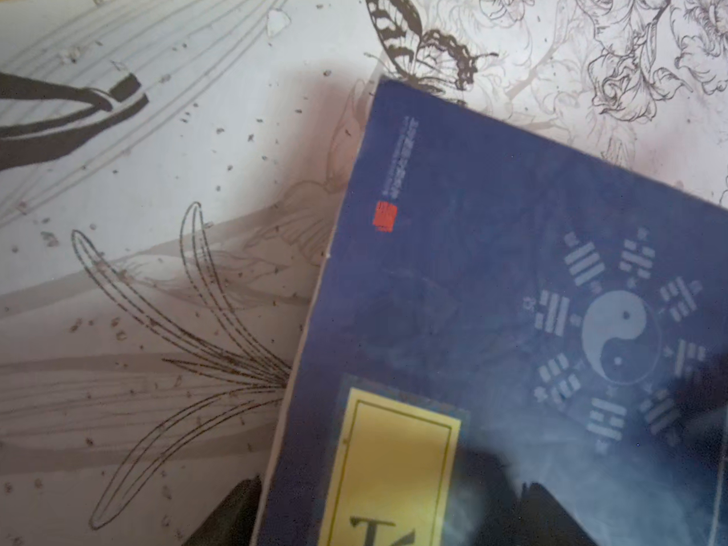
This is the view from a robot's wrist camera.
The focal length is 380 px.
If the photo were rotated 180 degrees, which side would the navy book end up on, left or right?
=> left
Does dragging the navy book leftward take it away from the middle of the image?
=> no
